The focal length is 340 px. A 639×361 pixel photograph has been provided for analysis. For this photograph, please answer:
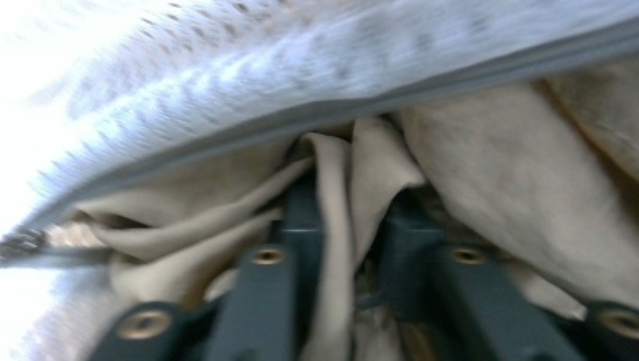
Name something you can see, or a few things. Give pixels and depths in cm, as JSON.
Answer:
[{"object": "beige cloth", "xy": [494, 186], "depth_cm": 7.7}]

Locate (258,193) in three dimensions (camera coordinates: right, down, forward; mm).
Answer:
(-17, 4, 96)

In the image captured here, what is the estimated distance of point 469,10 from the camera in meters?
0.063

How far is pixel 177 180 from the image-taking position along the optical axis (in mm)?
94

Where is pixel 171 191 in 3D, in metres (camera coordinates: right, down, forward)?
(-0.042, 0.003, 0.095)

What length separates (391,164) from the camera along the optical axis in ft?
0.278

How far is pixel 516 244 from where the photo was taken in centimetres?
7.8

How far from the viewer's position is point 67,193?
9.2cm

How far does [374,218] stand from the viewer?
0.082 meters

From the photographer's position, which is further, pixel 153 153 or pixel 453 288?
pixel 153 153

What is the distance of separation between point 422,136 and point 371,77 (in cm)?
2.2

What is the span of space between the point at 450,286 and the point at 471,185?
2.8 cm

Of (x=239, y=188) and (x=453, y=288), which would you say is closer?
(x=453, y=288)

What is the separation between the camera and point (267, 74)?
73 millimetres

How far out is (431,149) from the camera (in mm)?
81

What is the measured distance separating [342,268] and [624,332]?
0.050 m

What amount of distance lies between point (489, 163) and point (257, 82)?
5.5 cm
